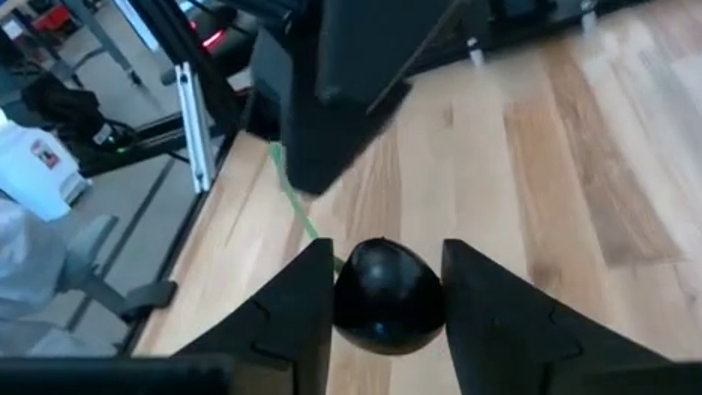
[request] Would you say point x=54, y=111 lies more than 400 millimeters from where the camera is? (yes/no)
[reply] Yes.
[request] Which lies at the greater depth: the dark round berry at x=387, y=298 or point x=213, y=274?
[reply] It would be point x=213, y=274.
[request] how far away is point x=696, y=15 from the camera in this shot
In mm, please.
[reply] It's roughly 402 millimeters from the lens.
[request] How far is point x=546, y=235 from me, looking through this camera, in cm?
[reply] Looks like 31.7 centimeters.
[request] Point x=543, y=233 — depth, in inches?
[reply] Approximately 12.6 inches.
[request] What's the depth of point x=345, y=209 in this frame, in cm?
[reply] The camera is 42.0 centimeters from point x=345, y=209.
